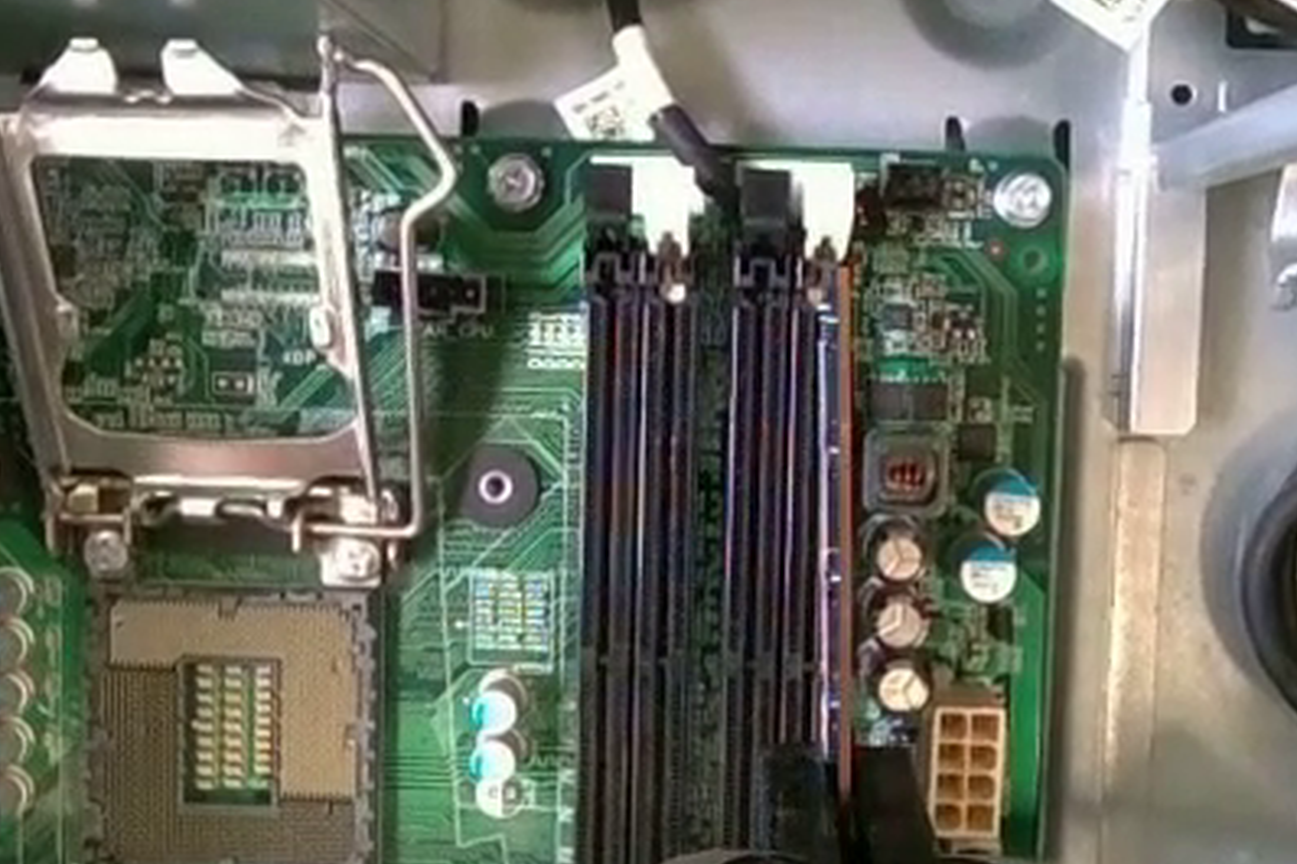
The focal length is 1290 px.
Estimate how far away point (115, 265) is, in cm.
18.2
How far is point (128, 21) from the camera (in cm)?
15.0
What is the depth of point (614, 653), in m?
0.180
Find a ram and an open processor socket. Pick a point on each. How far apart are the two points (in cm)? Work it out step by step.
Ram: at (839, 536), depth ≈ 17.6 cm
Open processor socket: at (233, 731), depth ≈ 18.5 cm
Gap in the image plane ≈ 9.2 cm
Depth gap = 18.5 - 17.6 = 0.9 cm
Straight-line distance = √(gap in the image plane² + depth gap²) = √(9.2² + 0.9²) = 9.2 cm
